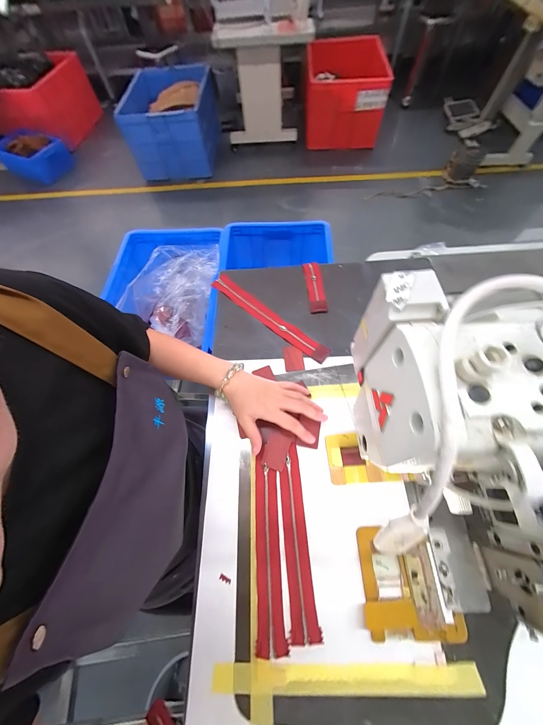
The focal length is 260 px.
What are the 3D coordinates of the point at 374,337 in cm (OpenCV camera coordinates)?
(9.9, -2.4, 24.8)

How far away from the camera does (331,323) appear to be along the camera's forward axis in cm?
50.4

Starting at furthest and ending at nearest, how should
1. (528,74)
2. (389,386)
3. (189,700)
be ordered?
(528,74)
(189,700)
(389,386)

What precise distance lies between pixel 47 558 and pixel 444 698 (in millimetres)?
431

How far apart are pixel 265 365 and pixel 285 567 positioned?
0.295 m

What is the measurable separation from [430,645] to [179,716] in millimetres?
506

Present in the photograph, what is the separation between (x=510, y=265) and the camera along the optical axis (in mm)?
531

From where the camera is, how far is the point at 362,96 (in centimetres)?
185.8

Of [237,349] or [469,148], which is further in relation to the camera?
[469,148]

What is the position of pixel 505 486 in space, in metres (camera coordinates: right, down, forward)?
(0.272, 0.144, 0.299)

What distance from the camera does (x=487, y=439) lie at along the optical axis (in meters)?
0.156

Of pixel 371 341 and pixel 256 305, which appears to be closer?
pixel 371 341

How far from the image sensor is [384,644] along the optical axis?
30.1 centimetres

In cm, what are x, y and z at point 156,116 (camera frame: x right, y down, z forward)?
(-86.5, -184.6, 192.8)

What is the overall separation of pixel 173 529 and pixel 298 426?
202mm

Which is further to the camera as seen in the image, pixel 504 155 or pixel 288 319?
pixel 504 155

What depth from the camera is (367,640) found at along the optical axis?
0.996ft

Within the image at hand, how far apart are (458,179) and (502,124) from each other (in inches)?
17.09

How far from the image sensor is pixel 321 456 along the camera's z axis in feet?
1.274

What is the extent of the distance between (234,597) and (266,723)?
112 millimetres

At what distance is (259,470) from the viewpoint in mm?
389

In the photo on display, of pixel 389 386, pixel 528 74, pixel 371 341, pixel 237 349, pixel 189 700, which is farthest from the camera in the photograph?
pixel 528 74

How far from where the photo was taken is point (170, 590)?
0.438 meters
